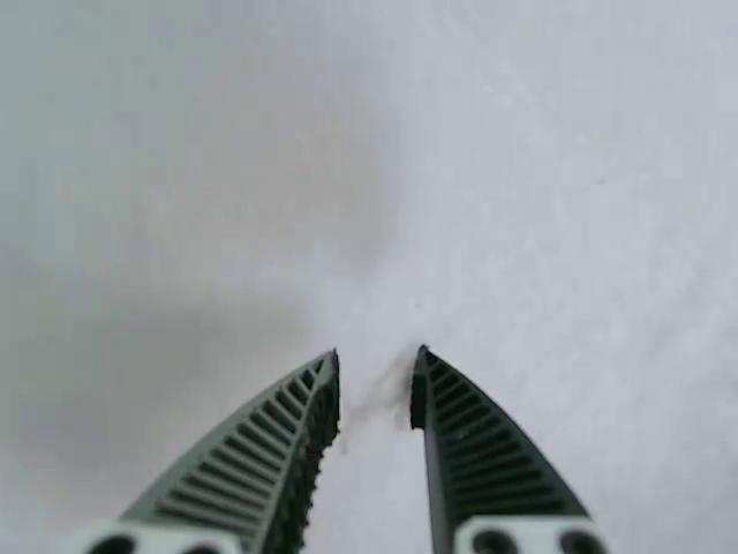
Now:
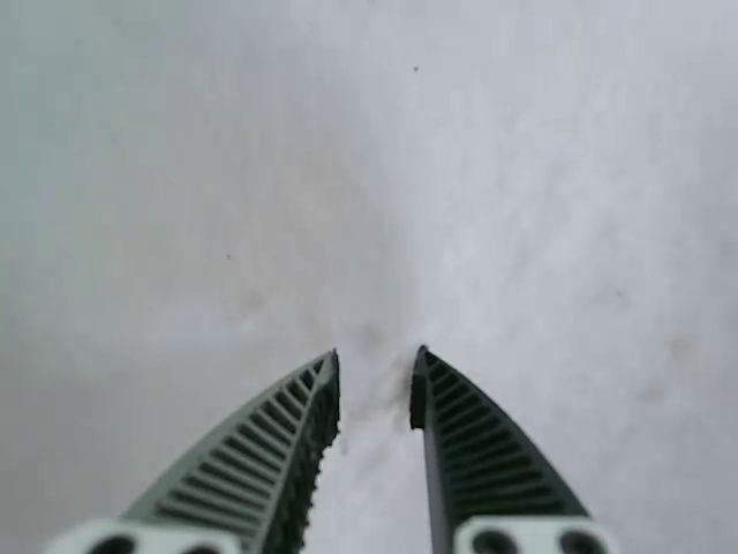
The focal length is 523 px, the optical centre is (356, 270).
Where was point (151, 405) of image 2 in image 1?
hidden
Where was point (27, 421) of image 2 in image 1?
[204, 418]
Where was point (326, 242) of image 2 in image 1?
[489, 305]
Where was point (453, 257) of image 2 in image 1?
[592, 333]
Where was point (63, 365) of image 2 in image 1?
[249, 374]
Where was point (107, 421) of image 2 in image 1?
hidden
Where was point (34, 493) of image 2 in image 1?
hidden
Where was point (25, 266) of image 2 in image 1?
[238, 288]
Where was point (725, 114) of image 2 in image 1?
out of view
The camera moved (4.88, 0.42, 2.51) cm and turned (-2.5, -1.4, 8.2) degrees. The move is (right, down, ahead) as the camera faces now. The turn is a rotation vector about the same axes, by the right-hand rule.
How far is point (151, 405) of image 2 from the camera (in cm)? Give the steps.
In image 1: hidden, so can't triangulate
Estimated depth: about 13.3 cm
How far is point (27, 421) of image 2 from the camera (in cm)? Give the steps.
In image 1: (204, 418)
Lens distortion: small
Without the rotation = (204, 418) rotated by (2.5, 1.4, -8.2) degrees = (240, 412)
Shift in x = 240 - 27 = 213 px
Pixels from centre = 240 - 356 = -116 px
Depth = (focal length * move right - pixels from centre * move ahead) / shift = (523 * 4.88 - (-116) * 2.51) / 213 = (2552.24 - (-291.16)) / 213 = 2843.4 / 213 = 13.3 cm
